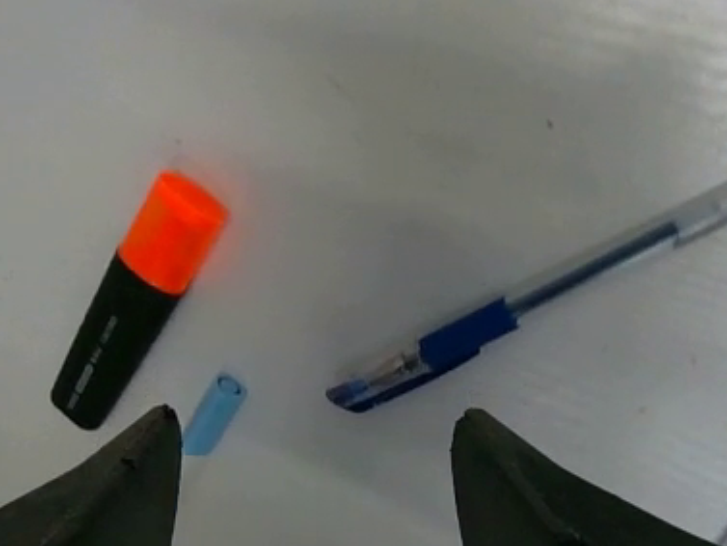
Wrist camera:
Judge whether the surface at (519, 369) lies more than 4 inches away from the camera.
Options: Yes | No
Yes
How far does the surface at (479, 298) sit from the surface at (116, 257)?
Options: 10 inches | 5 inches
5 inches
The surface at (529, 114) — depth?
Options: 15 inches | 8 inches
8 inches
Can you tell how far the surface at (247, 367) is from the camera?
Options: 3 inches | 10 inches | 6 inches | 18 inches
10 inches
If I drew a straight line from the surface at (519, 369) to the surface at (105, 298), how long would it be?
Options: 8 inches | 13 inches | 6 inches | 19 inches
6 inches
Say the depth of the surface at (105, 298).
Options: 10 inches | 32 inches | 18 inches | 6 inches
10 inches
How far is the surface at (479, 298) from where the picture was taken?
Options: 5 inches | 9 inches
9 inches
